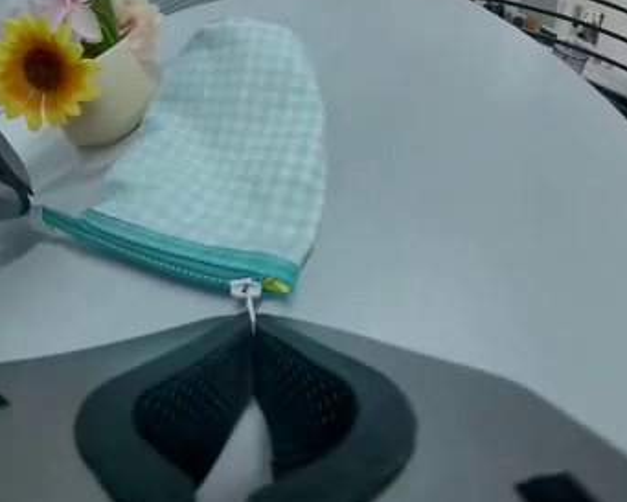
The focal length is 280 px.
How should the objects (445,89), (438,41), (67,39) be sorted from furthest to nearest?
(438,41) > (445,89) > (67,39)

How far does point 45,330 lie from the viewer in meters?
0.121

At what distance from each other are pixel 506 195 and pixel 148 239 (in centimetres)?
20.0

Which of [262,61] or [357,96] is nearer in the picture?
[262,61]

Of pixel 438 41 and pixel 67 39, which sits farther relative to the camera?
pixel 438 41

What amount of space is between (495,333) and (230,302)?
120mm

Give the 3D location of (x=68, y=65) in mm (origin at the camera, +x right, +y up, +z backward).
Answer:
(-166, 121, -115)

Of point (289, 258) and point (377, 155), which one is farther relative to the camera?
point (377, 155)

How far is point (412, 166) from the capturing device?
0.161 m

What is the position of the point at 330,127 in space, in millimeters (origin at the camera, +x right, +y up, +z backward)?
(14, 87, -187)

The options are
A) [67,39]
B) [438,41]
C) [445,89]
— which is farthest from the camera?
[438,41]

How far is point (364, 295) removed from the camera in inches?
5.01

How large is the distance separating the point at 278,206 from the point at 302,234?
2.0cm

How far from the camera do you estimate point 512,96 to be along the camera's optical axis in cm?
18.8

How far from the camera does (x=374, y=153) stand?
0.170m

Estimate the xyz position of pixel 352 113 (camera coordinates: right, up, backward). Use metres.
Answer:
(0.032, 0.102, -0.193)

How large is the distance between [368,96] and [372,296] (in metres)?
0.163

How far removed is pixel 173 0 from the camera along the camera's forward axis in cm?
68.0

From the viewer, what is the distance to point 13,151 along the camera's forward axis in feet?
0.442

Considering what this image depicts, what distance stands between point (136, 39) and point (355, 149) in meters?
0.225

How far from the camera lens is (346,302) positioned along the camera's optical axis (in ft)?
0.414

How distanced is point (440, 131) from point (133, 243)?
20.7cm

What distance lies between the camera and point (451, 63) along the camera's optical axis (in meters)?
0.221
